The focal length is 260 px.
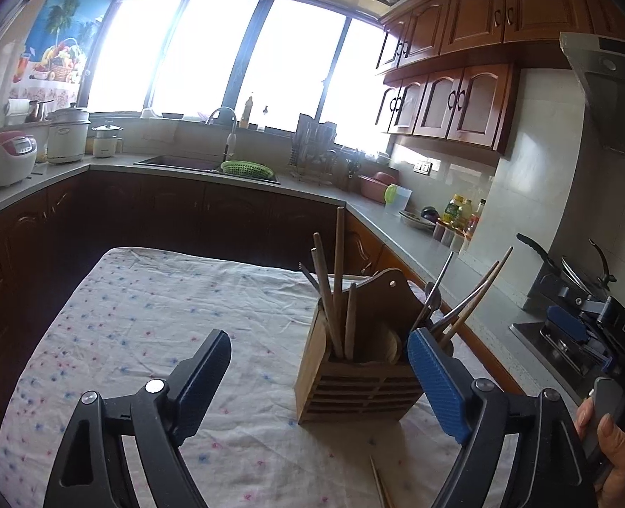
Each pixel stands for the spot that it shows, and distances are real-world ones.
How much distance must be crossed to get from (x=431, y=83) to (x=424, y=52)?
18.9cm

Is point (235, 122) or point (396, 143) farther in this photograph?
point (396, 143)

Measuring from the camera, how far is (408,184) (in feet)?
5.74

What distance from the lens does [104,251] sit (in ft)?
3.72

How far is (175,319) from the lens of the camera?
356mm

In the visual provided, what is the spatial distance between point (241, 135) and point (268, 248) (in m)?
0.80

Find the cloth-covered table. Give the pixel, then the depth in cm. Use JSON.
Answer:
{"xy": [145, 336], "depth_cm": 30.4}

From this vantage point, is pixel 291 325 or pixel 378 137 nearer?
pixel 291 325

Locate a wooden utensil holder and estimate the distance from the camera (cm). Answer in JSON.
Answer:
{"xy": [358, 379], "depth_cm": 23.3}

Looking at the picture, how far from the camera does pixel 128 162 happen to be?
3.623 ft

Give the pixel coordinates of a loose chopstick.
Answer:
(381, 489)

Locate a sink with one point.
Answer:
(205,164)

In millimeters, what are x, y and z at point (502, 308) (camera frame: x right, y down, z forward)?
(540, 151, 587)

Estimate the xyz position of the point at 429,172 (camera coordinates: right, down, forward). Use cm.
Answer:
(75.9, -53.4, 152.6)

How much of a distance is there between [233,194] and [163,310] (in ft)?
3.08

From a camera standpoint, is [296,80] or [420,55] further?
[296,80]

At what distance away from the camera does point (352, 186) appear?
1.73 m

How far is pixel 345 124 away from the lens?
1846mm

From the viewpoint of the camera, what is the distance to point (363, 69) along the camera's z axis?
1.67 m

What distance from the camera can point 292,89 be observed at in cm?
166.3

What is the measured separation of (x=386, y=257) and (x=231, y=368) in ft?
2.41
